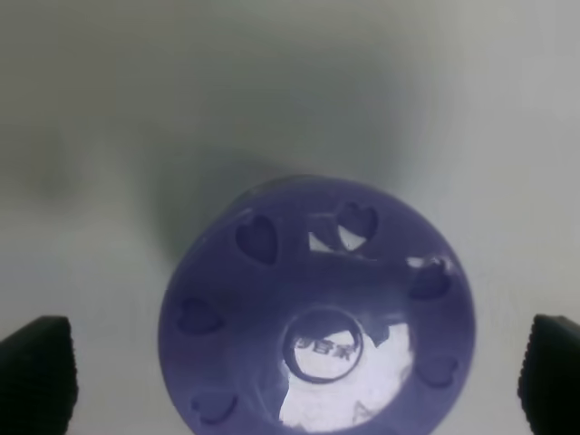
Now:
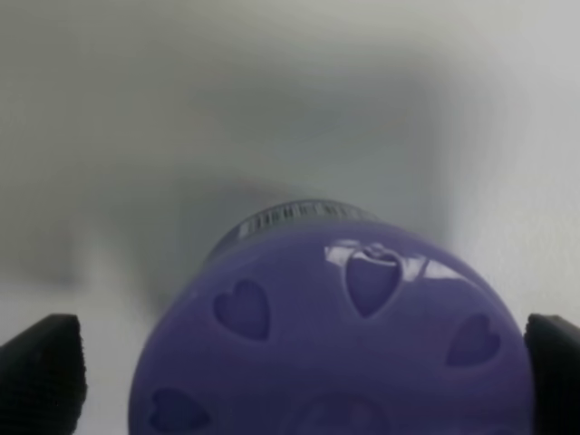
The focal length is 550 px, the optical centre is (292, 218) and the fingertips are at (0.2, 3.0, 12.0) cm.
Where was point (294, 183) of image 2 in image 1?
[296, 164]
